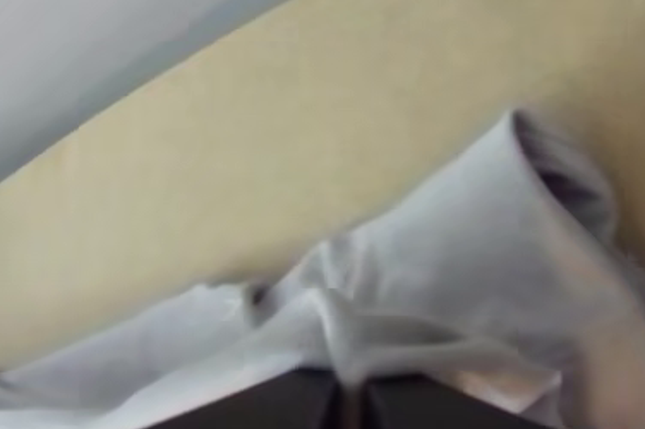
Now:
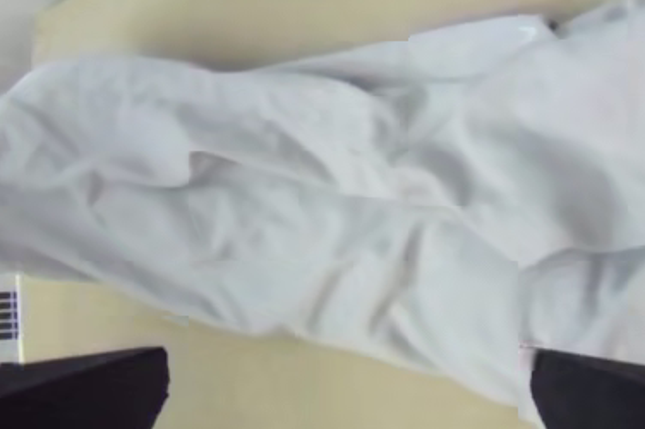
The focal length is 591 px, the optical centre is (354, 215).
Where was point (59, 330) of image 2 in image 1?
out of view
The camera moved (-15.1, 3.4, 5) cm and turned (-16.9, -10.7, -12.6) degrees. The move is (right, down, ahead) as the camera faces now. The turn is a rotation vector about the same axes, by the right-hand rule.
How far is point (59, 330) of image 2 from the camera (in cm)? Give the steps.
In image 1: out of view, so can't triangulate
Depth ≈ 61.2 cm
